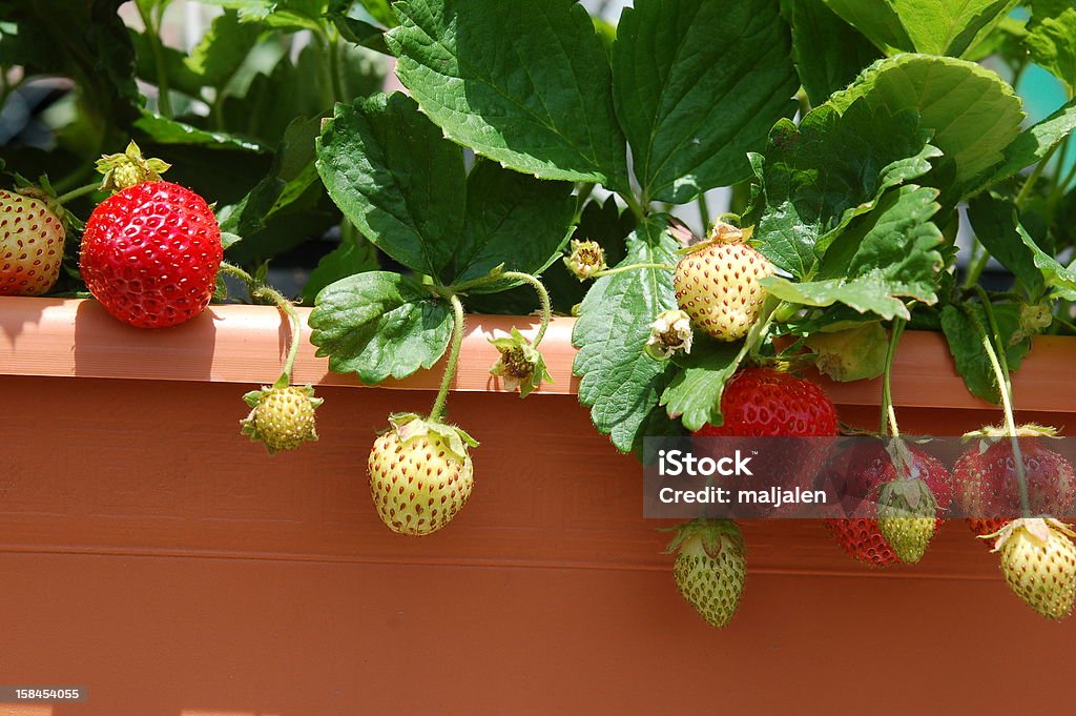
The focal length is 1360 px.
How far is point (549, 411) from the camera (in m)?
0.345
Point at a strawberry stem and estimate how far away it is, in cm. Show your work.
Location: (1004, 392)
Endpoints: (980, 286), (1030, 515)
Apparent size = √((1030 - 980)² + (515 - 286)²) = 234 px
True size ≈ 5.6 cm
Distance = focal length × true size / apparent size = 1360 × 5.6 / 234 = 32.5 cm
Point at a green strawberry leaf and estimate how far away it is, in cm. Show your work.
Location: (438, 197)
Endpoints: (319, 139), (556, 256)
Apparent size = √((556 - 319)² + (256 - 139)²) = 264 px
True size ≈ 6.8 cm
Distance = focal length × true size / apparent size = 1360 × 6.8 / 264 = 35.0 cm
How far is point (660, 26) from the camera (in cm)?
36.4
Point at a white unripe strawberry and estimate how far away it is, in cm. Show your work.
Location: (722, 283)
Endpoints: (720, 340), (725, 224)
Apparent size = √((725 - 720)² + (340 - 224)²) = 116 px
True size ≈ 2.6 cm
Distance = focal length × true size / apparent size = 1360 × 2.6 / 116 = 30.5 cm
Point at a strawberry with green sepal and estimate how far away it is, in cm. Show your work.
Location: (423, 458)
Endpoints: (405, 534), (458, 298)
Apparent size = √((458 - 405)² + (534 - 298)²) = 242 px
True size ≈ 5.6 cm
Distance = focal length × true size / apparent size = 1360 × 5.6 / 242 = 31.5 cm
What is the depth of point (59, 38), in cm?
44.8
